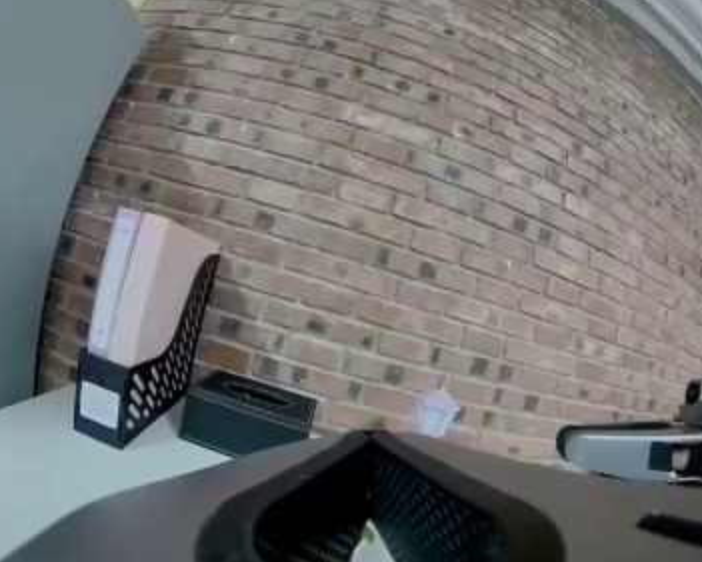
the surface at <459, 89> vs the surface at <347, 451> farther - The surface at <459, 89>.
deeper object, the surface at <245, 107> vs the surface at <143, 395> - The surface at <245, 107>.
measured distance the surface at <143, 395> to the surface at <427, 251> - 23.7in.
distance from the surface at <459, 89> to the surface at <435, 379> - 28.6in.
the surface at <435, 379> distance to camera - 25.5in.
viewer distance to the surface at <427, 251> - 25.7in.
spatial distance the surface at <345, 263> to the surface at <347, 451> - 21.7in.
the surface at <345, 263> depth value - 25.1in.
